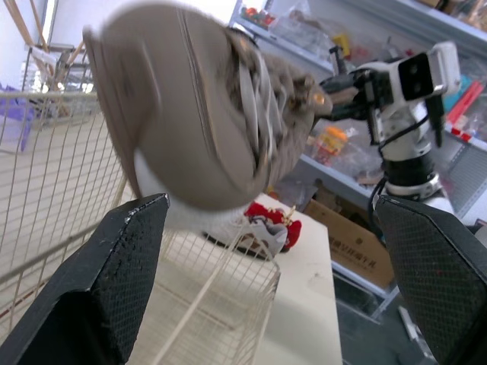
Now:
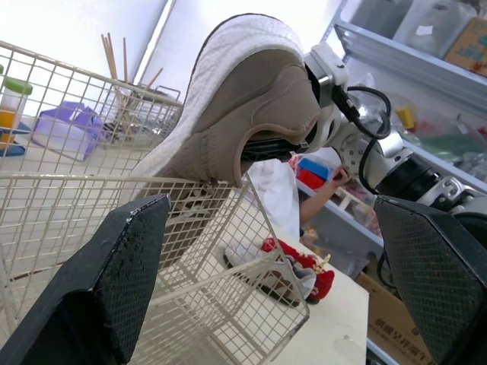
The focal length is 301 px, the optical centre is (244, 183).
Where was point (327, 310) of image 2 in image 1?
[297, 254]
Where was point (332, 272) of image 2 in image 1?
[299, 222]
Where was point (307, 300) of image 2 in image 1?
[280, 252]
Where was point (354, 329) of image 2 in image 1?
[321, 265]
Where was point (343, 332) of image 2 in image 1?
[313, 271]
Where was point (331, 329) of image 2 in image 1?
[304, 271]
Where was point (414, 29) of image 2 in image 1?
out of view
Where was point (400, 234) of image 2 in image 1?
on the gripper
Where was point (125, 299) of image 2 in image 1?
on the gripper
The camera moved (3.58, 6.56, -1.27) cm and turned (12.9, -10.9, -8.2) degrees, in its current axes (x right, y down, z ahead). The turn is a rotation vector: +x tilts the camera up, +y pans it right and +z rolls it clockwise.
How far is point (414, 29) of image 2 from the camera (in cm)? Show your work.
In image 1: out of view, so can't triangulate
Depth by eye: about 131.0 cm
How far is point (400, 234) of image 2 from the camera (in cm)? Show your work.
In image 1: it moves with the camera, so can't triangulate
Depth by eye: about 8.7 cm
